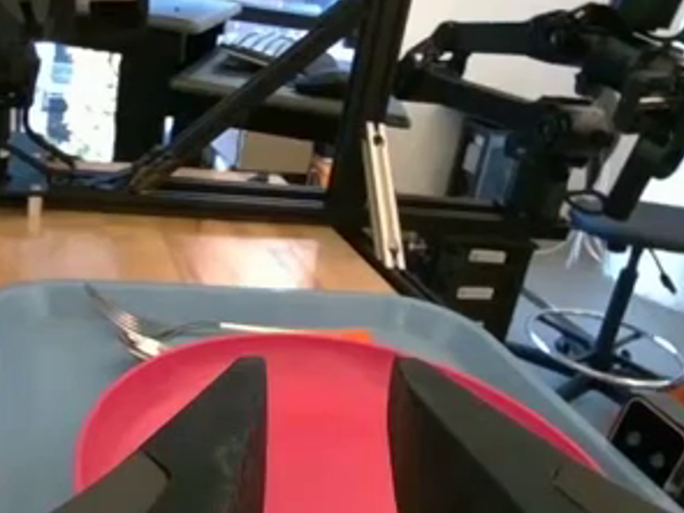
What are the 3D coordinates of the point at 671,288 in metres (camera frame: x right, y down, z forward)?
(1.227, 0.123, 2.985)

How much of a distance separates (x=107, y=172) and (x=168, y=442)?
698 mm

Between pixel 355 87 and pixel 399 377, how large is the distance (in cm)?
69.7

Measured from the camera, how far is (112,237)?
0.64 m

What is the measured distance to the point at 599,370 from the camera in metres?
2.42

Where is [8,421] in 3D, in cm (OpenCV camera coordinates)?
(-17.2, 8.5, 36.8)

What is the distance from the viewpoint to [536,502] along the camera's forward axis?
66 millimetres

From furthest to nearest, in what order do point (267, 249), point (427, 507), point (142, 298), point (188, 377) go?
point (267, 249) → point (142, 298) → point (188, 377) → point (427, 507)

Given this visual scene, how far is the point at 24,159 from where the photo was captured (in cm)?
69.0

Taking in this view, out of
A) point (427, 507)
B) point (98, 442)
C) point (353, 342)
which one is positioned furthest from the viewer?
point (353, 342)

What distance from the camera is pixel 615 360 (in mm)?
2471

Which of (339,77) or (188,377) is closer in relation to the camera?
(188,377)

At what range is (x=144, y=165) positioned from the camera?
742mm

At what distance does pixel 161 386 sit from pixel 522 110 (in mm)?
640

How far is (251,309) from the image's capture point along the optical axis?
1.739 ft

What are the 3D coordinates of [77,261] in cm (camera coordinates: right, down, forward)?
(-21.2, 0.4, 58.1)

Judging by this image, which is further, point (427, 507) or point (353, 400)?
point (353, 400)

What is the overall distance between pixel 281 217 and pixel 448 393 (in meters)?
0.69

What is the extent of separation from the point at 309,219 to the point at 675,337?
2415 millimetres

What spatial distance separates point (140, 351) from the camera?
1.492ft

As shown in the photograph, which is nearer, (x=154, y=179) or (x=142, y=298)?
(x=142, y=298)

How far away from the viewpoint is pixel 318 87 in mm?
1135

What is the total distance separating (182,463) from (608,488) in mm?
39
